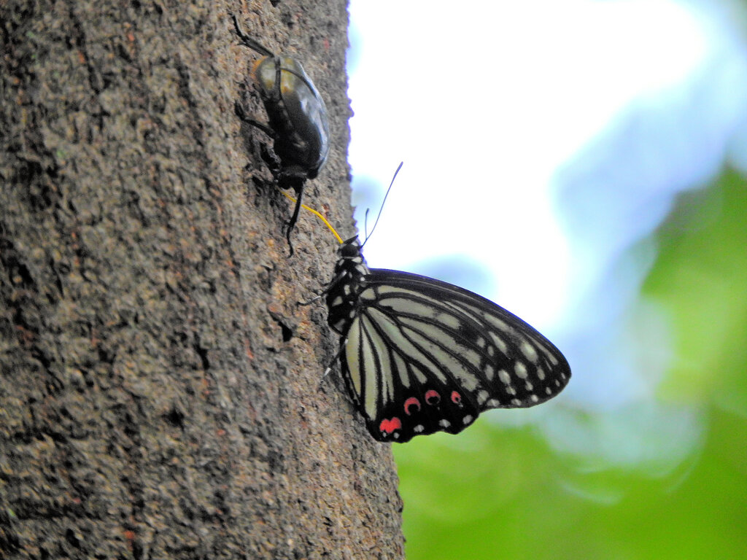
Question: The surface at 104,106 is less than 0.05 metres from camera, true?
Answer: no

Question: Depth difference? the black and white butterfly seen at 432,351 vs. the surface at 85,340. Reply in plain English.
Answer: The black and white butterfly seen at 432,351 sits 0.049 metres further back.

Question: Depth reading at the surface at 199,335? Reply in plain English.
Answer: Looks like 0.119 metres.

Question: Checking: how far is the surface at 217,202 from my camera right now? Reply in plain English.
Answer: 0.122 metres from the camera.

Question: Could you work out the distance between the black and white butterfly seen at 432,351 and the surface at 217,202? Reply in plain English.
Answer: My estimate is 0.057 metres.

